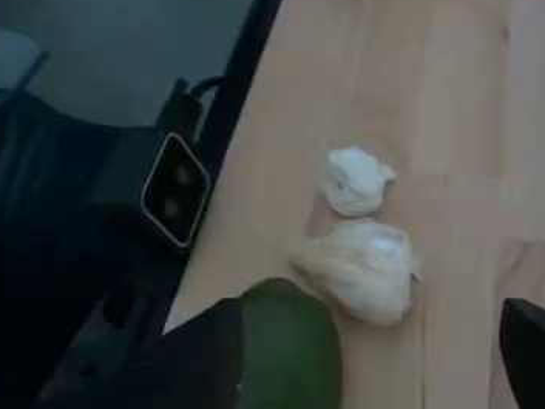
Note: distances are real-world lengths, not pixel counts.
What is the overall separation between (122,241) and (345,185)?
0.11 m

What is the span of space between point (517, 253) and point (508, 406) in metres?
0.07

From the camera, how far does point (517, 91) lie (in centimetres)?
26.2

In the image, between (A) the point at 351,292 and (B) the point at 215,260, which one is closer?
(A) the point at 351,292

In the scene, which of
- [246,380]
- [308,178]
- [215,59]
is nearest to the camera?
[246,380]

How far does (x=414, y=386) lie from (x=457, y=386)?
18 millimetres

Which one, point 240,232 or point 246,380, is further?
point 240,232

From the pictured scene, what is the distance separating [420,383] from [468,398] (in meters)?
0.02

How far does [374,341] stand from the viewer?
0.21 metres

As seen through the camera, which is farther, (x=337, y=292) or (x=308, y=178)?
(x=308, y=178)

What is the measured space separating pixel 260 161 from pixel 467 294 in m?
0.13

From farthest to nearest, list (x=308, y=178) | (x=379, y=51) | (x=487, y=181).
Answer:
1. (x=379, y=51)
2. (x=308, y=178)
3. (x=487, y=181)

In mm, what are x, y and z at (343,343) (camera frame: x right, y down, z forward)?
(31, 61, 216)

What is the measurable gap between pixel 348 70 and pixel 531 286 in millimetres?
163

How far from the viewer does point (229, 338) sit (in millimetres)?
92

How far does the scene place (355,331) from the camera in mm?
218

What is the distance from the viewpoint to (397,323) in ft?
0.70

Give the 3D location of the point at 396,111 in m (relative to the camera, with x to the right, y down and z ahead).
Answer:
(0.069, -0.051, 0.275)

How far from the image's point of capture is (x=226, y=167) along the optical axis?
28.3 cm

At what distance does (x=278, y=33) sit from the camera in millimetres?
330

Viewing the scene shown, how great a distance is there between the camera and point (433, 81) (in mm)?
280

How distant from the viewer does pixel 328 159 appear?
24.1 cm

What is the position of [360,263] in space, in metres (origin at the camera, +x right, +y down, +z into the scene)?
(0.038, 0.025, 0.210)
